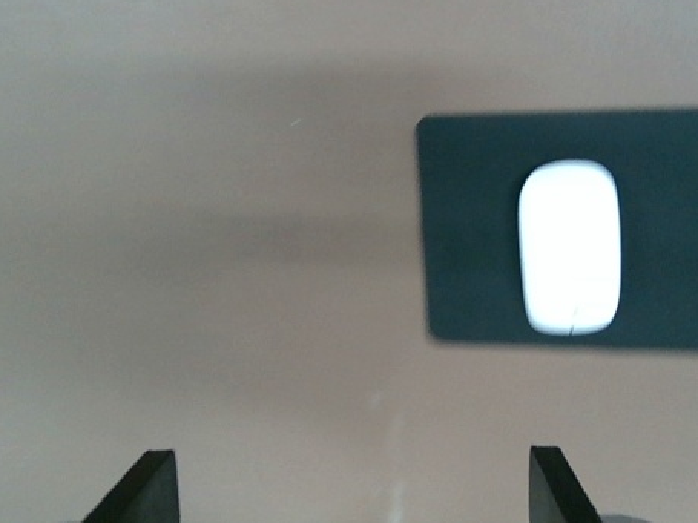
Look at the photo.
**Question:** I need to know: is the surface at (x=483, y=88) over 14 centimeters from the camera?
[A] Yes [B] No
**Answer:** A

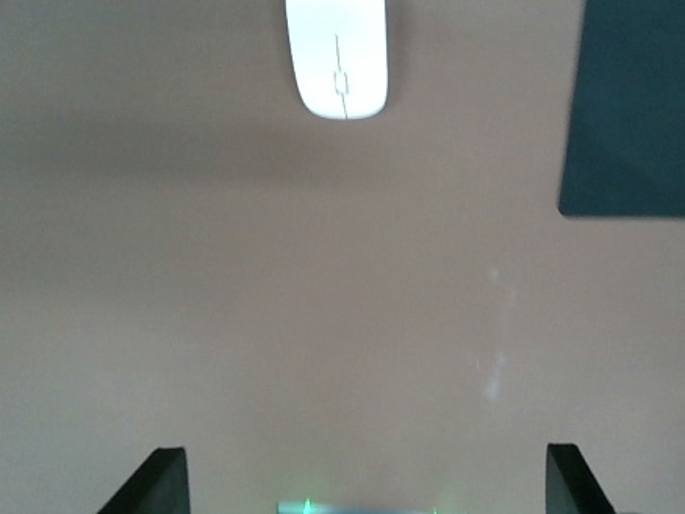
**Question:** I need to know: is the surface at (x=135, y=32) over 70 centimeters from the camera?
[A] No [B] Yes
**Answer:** A

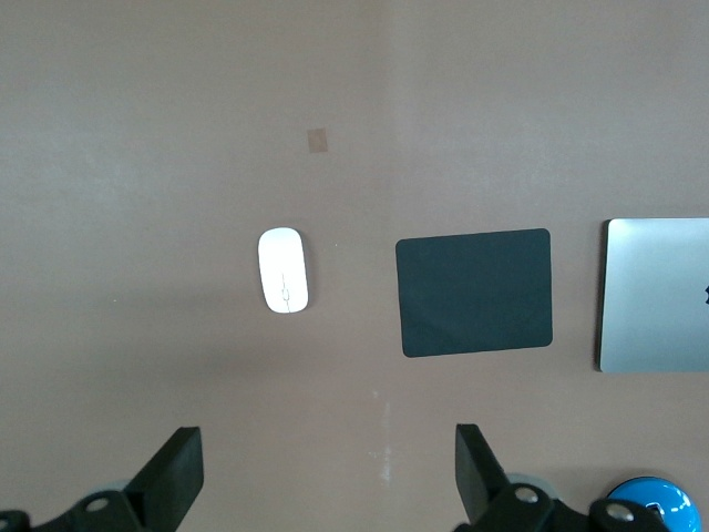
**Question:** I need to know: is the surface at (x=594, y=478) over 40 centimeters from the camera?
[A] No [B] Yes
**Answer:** B

